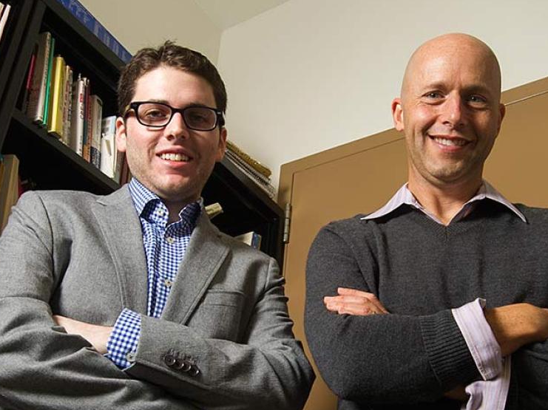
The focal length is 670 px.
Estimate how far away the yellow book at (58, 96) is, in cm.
173.3
